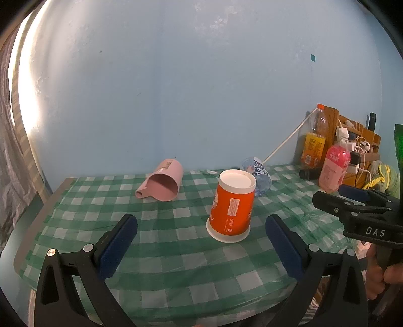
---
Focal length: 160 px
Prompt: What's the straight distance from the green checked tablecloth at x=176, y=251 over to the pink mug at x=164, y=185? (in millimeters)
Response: 181 millimetres

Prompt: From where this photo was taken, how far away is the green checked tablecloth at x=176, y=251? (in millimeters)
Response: 229 millimetres

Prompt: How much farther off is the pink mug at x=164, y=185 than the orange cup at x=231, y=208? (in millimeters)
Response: 146 millimetres

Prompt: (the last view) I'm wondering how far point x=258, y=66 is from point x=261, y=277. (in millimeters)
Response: 535 millimetres

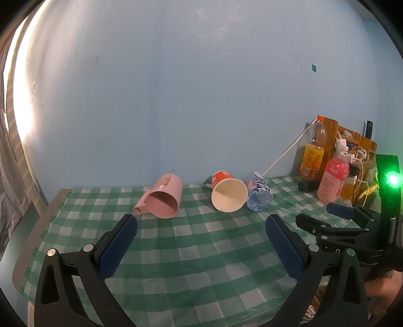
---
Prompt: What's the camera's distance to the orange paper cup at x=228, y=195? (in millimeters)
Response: 373 millimetres

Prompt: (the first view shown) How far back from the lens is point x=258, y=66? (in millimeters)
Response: 380 millimetres

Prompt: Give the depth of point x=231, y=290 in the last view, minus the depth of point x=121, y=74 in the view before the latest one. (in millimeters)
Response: -140 millimetres

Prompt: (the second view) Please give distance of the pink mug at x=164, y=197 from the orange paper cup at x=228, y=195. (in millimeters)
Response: 157 millimetres

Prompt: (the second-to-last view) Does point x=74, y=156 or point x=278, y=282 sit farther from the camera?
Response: point x=74, y=156

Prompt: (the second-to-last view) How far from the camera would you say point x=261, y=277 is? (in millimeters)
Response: 183 millimetres

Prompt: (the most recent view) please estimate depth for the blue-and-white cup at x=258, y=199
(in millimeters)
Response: 355 millimetres

